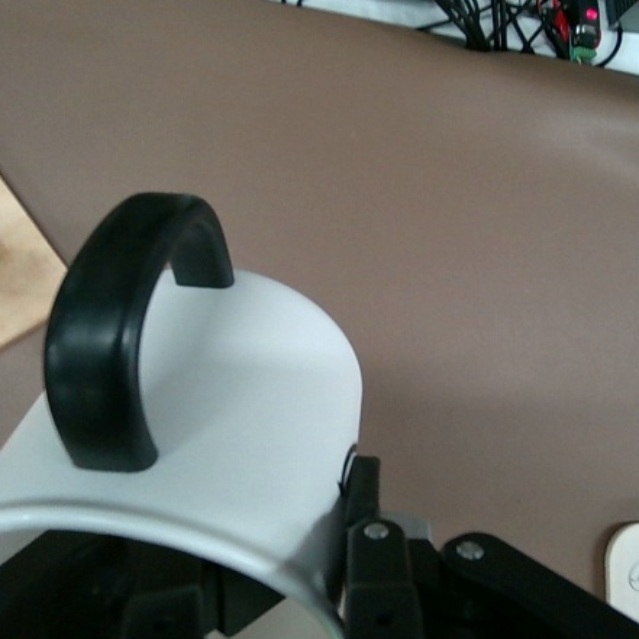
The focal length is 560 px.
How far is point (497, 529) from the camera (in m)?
0.488
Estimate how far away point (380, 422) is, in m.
0.475
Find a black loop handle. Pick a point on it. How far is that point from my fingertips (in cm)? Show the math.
Where the fingertips would meet: pixel (341, 509), depth ≈ 16.4 cm
Black loop handle: pixel (155, 229), depth ≈ 10.7 cm
Ahead = object depth - fingertip depth = 10.7 - 16.4 = -5.7 cm
Right of the fingertips ≈ -3.2 cm
Down from the fingertips ≈ -7.5 cm
Distance = sqrt(ahead^2 + right^2 + down^2) = sqrt((-5.7)^2 + (-3.2)^2 + (-7.5)^2) = 9.9 cm
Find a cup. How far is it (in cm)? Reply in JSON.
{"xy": [190, 428], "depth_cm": 11.7}
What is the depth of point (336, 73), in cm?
50.6
